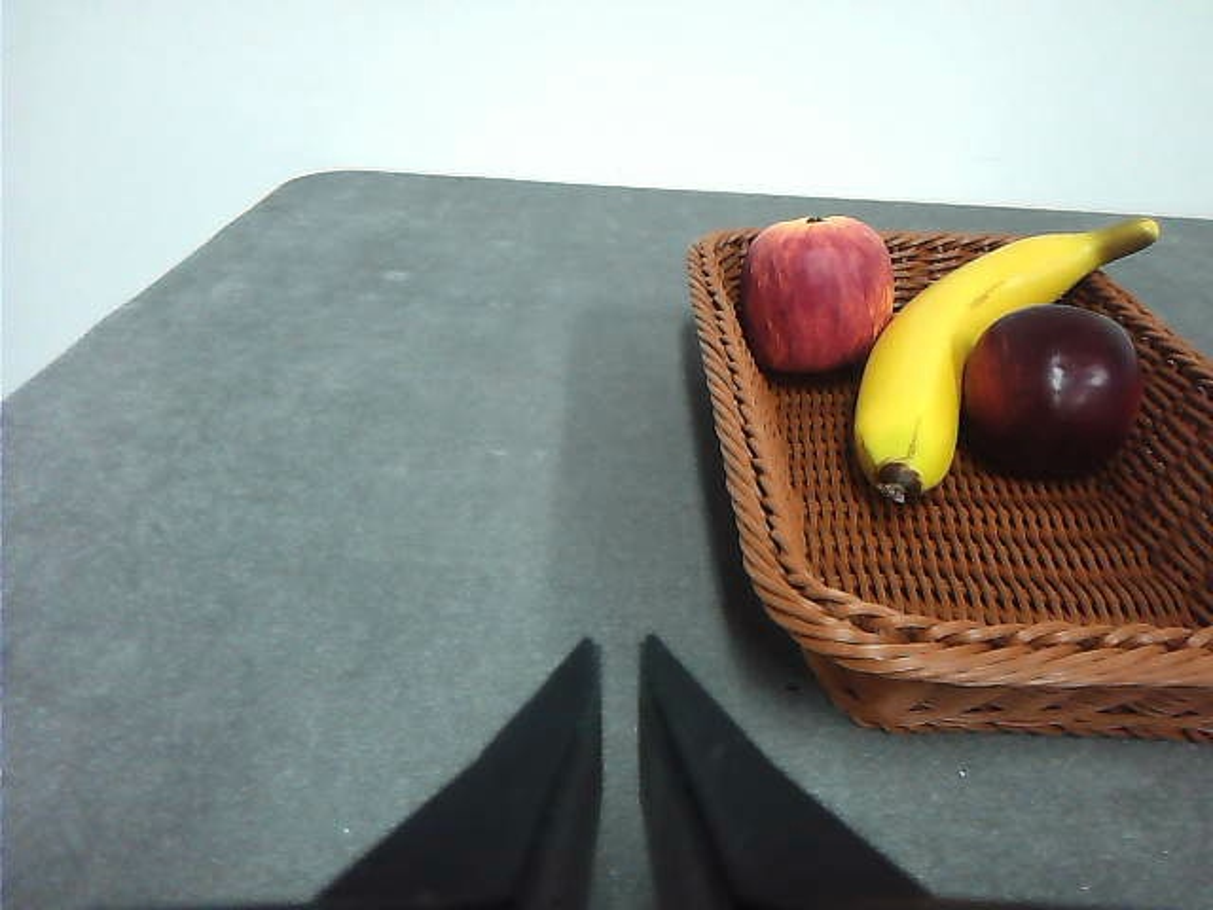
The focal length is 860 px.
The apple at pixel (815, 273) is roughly 66mm across.
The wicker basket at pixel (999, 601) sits 292mm from the camera.
